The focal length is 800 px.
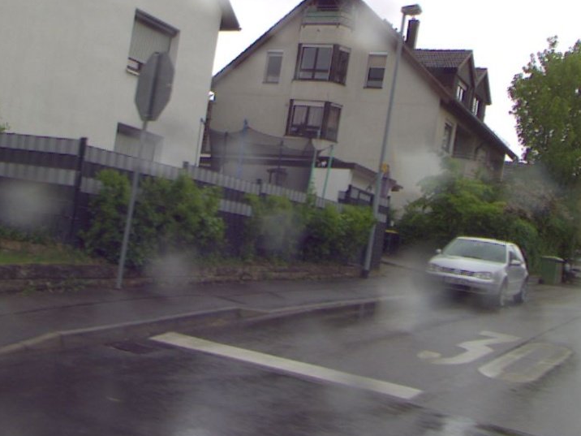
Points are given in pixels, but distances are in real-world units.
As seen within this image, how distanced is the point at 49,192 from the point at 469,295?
10169 mm

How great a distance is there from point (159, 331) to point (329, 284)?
7507 mm

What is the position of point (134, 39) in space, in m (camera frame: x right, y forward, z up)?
(-3.80, 19.17, 4.16)

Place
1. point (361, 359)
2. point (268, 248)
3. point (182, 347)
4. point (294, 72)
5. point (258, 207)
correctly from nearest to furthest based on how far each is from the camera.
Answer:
point (182, 347) → point (361, 359) → point (258, 207) → point (268, 248) → point (294, 72)

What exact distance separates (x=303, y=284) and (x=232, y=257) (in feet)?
6.05

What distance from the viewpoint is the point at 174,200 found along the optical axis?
38.4 ft

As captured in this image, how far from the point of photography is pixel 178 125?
20730 millimetres

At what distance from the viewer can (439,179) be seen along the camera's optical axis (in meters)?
33.9

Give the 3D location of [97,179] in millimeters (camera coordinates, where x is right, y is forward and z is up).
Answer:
(-2638, 10721, 500)

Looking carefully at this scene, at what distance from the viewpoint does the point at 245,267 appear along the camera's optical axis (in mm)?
13785

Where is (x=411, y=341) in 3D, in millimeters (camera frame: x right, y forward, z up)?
(1592, 11007, -1604)

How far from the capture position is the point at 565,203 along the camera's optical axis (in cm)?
4213

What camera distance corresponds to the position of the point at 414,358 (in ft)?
31.5

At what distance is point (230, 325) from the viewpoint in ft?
33.7

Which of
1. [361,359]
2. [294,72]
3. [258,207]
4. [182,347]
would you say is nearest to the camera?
[182,347]

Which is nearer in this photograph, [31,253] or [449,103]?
[31,253]

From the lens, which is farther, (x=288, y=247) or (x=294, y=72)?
(x=294, y=72)

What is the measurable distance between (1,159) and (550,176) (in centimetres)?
3473

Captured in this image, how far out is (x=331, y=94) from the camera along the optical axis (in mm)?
39272

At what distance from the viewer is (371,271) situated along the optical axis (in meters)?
18.9

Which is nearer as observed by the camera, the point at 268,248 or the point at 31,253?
the point at 31,253

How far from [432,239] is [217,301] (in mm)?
24407

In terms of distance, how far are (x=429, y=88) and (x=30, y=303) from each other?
31.7m
